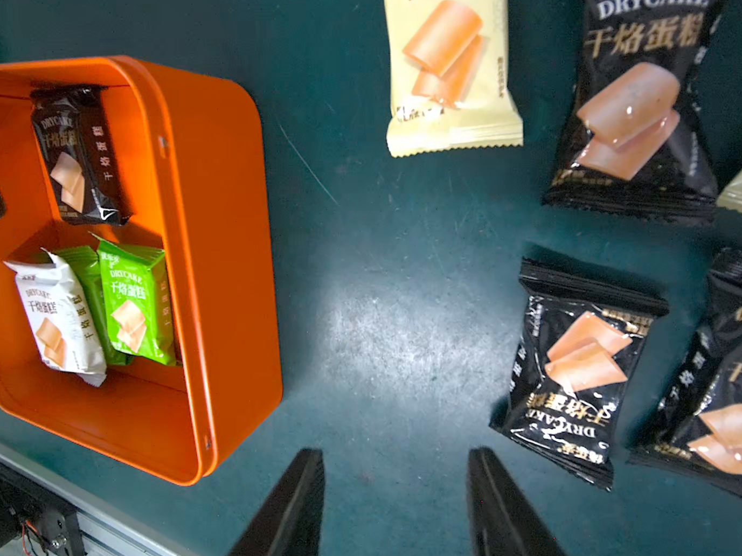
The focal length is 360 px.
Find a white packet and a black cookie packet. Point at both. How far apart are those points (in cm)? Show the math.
White packet: at (46, 283), depth ≈ 22.6 cm
Black cookie packet: at (588, 319), depth ≈ 14.0 cm
Difference in the image plane ≈ 28.9 cm
Depth difference = 22.6 - 14.0 = 8.6 cm
Distance = √(difference in the image plane² + depth difference²) = √(28.9² + 8.6²) = 30.2 cm
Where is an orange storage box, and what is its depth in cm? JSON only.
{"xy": [168, 419], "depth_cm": 22.9}
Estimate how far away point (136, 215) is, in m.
0.23
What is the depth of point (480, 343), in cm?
17.4
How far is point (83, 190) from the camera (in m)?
0.22
